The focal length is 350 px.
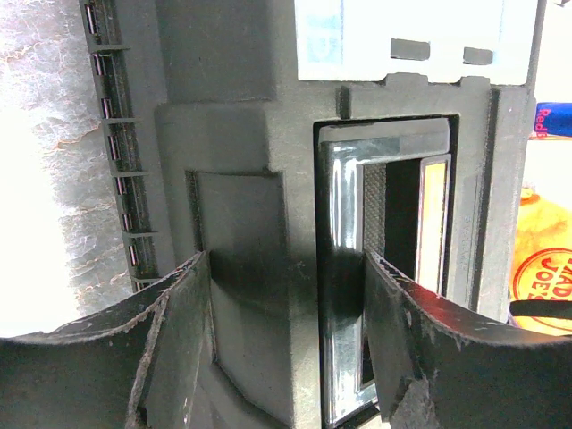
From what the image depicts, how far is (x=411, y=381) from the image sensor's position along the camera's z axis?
87 mm

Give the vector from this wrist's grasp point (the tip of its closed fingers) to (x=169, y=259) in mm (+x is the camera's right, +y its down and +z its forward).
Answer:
(-59, 3, 26)

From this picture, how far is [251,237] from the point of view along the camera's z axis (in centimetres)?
12.4

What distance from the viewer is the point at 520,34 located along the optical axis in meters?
0.164

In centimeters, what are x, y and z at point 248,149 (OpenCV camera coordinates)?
(-1.4, -2.1, 11.3)

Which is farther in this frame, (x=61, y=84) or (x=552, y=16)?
(x=552, y=16)

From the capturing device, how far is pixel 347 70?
0.388ft

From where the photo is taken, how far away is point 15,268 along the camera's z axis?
0.241 m

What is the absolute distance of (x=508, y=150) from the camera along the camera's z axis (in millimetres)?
173

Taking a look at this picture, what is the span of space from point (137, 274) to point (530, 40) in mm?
237

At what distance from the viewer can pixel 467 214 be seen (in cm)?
16.6

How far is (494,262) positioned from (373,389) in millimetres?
95

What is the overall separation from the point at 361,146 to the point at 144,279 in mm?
141

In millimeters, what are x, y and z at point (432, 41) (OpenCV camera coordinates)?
(55, -68, 135)

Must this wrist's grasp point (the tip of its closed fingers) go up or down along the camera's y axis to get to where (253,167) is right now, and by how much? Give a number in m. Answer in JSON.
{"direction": "up", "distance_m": 0.035}

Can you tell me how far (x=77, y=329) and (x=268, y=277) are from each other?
61mm

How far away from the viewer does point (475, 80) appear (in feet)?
0.498

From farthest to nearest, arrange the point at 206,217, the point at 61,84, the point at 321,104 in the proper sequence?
1. the point at 61,84
2. the point at 206,217
3. the point at 321,104

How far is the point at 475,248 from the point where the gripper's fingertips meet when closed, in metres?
0.098

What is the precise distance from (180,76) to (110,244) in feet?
0.593

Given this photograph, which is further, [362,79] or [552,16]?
[552,16]

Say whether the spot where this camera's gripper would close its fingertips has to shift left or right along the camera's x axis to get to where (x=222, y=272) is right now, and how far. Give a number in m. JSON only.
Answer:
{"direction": "left", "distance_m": 0.026}

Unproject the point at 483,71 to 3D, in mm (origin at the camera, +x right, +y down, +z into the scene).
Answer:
(86, -64, 154)

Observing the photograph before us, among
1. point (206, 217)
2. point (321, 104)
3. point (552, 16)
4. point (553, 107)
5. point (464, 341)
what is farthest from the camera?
point (552, 16)

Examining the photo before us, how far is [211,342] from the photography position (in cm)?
15.5

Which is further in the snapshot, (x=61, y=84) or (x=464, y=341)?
(x=61, y=84)

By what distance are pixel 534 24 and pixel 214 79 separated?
160 millimetres
